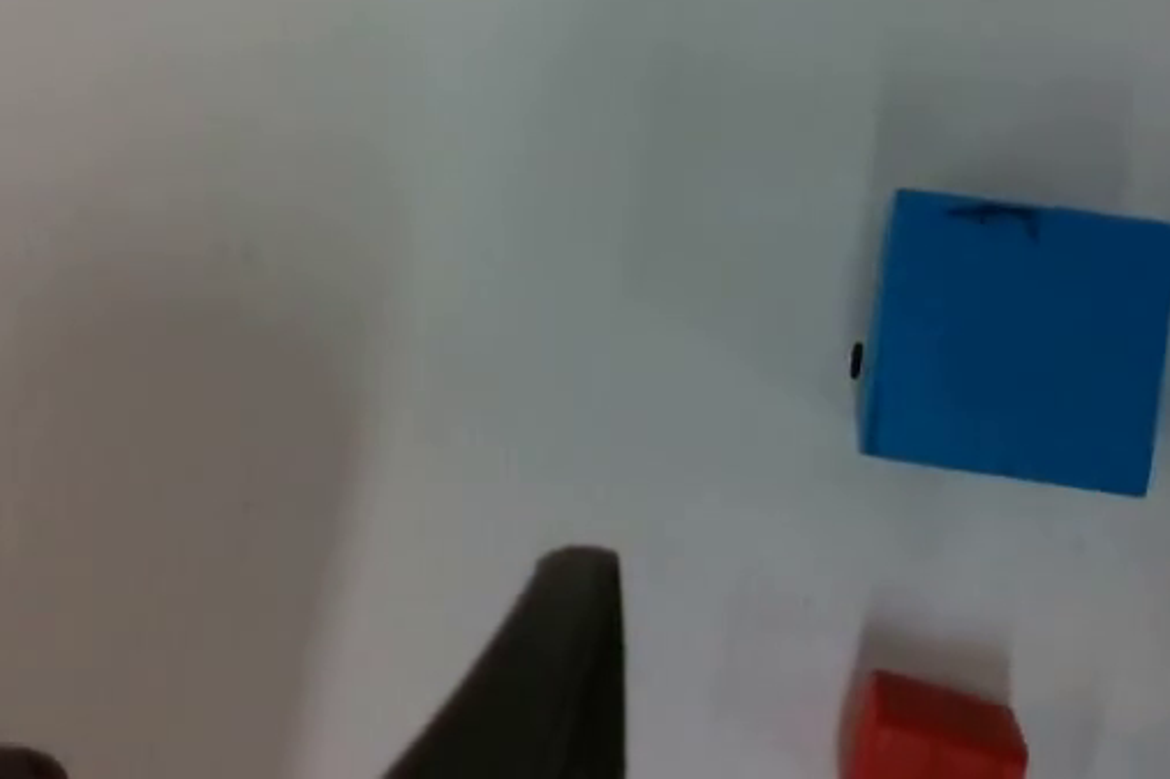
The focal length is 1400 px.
Tell me how wide the blue cube is. In cm, please. Number only.
5.1
I need the actual distance from the blue cube @ x=1020, y=340 to the small red block @ x=939, y=740, not the on-screen one. In cm, please. Number only.
8.1
Depth to the small red block, please. In cm, please. Number only.
27.0
So how far away from us is the blue cube in this picture? In cm, please. Number only.
25.0
